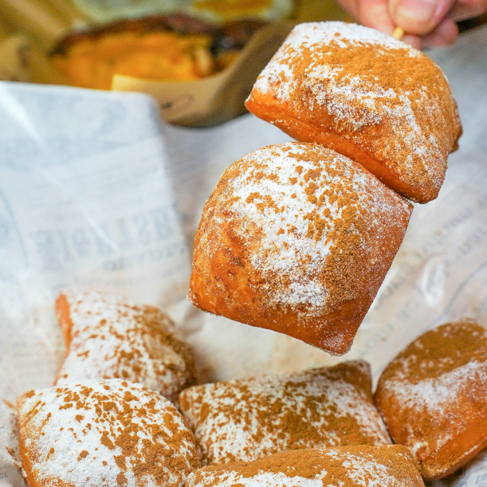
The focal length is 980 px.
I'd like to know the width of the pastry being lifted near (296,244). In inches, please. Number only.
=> 2
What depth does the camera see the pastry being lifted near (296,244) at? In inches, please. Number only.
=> 9
